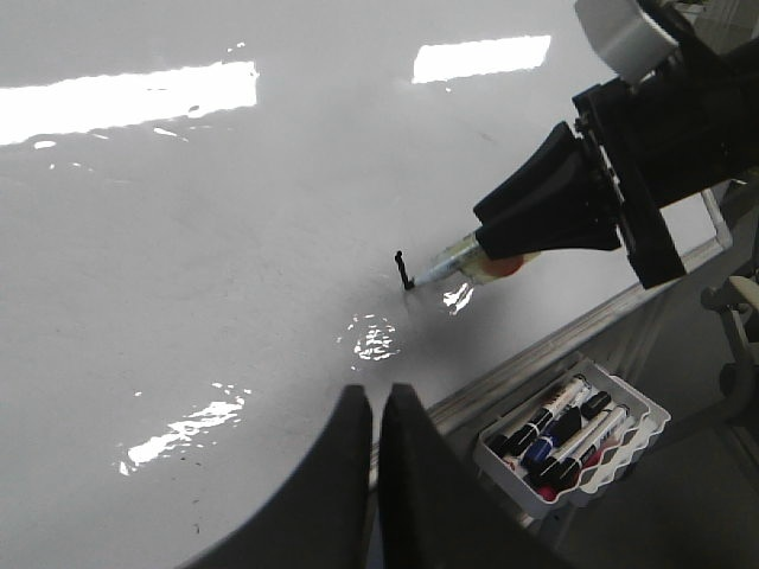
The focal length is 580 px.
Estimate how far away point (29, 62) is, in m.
0.272
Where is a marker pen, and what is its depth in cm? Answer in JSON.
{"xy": [528, 433], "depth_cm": 54.7}
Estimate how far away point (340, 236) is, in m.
0.352
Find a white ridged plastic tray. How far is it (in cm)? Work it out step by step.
Position in the image: (649, 417)
Edge pixels: (531, 397), (613, 479)
Span in the image = √((613 − 531)² + (479 − 397)²) = 116 px
Real span ≈ 11.8 cm
Distance = focal length × real span ÷ span in the image = 580 × 11.8 ÷ 116 = 59.0 cm
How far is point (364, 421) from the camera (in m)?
0.095
